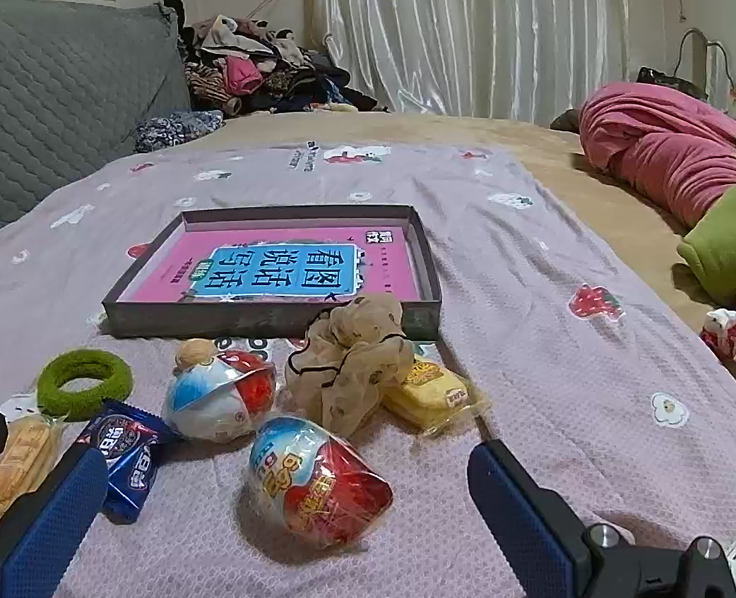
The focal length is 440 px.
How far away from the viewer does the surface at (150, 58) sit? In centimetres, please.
Approximately 129.2 centimetres.

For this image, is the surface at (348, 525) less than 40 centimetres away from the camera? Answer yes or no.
Yes.

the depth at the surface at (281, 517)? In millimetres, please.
Approximately 169 millimetres.

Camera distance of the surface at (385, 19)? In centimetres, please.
Approximately 220.0 centimetres.

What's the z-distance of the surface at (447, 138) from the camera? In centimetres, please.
Approximately 113.6 centimetres.

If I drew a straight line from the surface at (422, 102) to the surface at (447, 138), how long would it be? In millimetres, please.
Approximately 1474 millimetres.

